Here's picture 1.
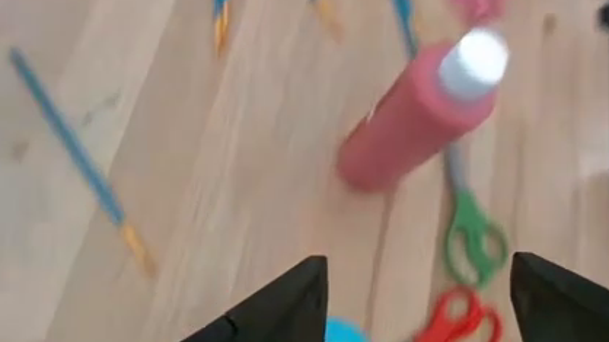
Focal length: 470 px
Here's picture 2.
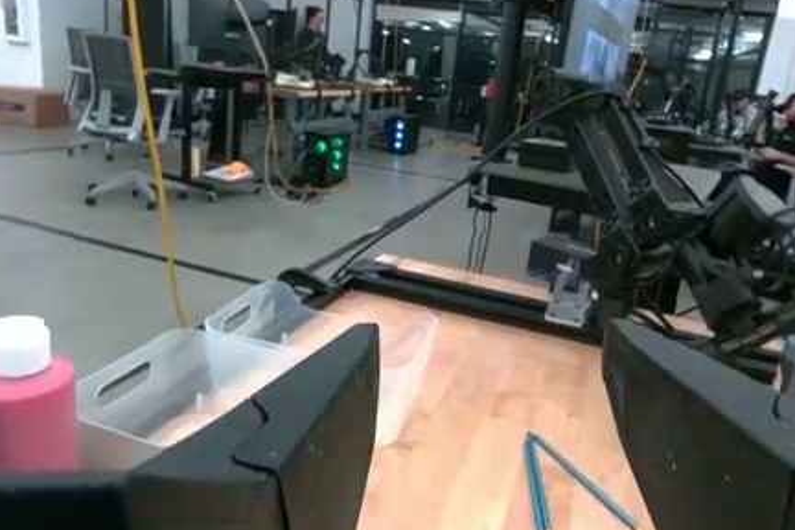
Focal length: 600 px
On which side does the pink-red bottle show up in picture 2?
left
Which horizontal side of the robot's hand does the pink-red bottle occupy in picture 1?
right
